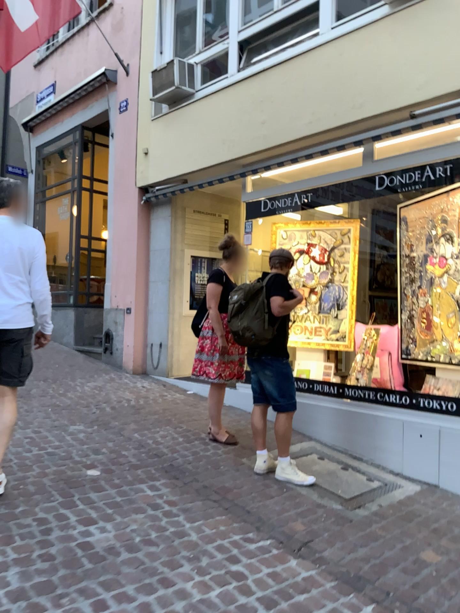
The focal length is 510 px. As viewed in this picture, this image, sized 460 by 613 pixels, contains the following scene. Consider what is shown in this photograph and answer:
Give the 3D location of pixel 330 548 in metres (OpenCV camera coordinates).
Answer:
(0.56, 1.37, 2.81)

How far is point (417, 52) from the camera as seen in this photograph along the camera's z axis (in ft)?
12.6

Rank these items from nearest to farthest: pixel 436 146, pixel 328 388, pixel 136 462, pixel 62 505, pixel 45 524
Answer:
pixel 45 524 → pixel 62 505 → pixel 136 462 → pixel 436 146 → pixel 328 388

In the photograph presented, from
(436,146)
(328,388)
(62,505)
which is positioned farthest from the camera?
(328,388)

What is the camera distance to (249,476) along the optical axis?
11.9ft

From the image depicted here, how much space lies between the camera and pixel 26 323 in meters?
2.99

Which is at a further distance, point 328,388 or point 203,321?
point 328,388

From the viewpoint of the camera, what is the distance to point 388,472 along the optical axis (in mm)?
4012

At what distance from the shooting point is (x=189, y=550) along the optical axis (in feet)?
8.48

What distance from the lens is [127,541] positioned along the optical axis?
102 inches

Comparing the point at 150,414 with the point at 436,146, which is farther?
the point at 150,414

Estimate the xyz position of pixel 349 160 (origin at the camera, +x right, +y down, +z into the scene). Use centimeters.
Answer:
(106, -123, 450)

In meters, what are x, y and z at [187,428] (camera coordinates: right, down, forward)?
(-0.37, 1.13, 4.48)

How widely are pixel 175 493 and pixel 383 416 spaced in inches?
72.8

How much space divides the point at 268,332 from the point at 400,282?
1.71 meters

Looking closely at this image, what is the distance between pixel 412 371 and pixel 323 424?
94cm

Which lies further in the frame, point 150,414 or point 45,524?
point 150,414

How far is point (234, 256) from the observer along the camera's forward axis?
14.6 ft

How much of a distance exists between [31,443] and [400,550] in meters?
2.49

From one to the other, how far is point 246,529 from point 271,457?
3.14ft

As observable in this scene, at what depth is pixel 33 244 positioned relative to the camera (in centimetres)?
311

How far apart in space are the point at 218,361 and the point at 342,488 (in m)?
1.37

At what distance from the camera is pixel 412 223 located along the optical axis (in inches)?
181
